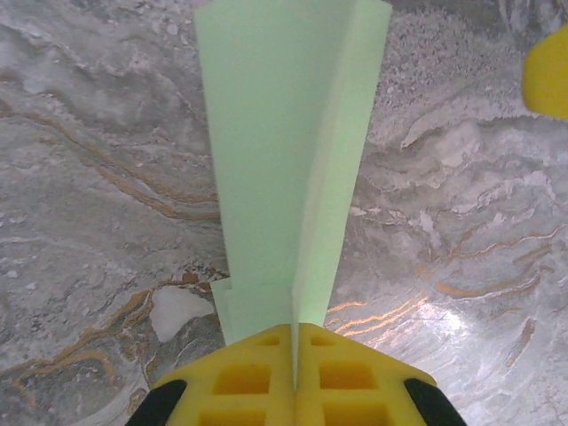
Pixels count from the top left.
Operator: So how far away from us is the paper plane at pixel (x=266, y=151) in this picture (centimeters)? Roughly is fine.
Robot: Roughly 14 cm
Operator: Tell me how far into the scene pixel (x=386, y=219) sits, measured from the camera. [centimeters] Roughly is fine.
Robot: Roughly 14 cm
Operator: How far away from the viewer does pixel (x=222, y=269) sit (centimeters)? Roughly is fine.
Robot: Roughly 13 cm
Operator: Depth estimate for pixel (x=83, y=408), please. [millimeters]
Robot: Roughly 117 mm
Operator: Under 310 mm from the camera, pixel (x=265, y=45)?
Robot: Yes
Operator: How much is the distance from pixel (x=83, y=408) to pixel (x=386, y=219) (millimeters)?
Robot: Roughly 129 mm
